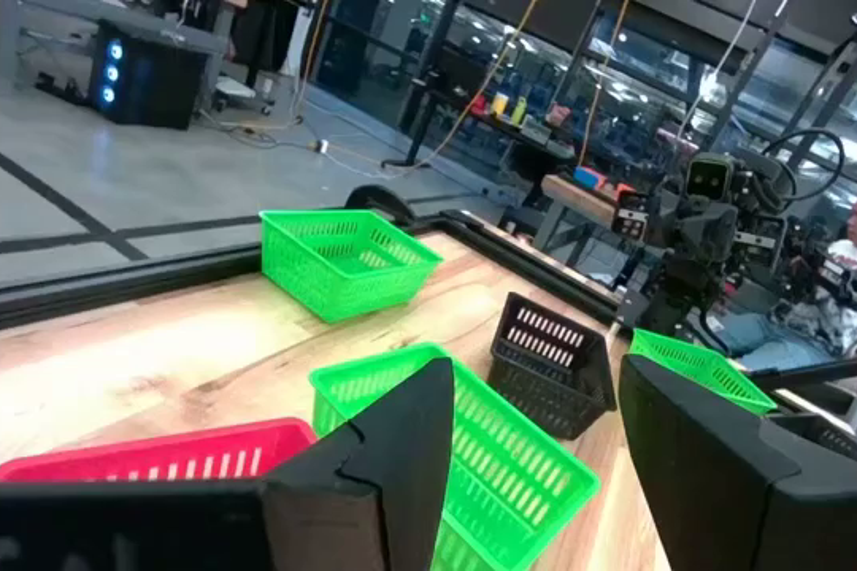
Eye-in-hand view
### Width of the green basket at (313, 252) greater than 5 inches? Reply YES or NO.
YES

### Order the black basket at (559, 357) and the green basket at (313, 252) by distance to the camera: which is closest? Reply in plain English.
Checking the black basket at (559, 357) against the green basket at (313, 252), the one with less depth is the green basket.

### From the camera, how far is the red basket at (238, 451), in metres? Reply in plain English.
In this image, the depth of the red basket at (238, 451) is roughly 0.239 metres.

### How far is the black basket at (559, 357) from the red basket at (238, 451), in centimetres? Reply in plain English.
The direct distance between the black basket at (559, 357) and the red basket at (238, 451) works out to 37.6 centimetres.

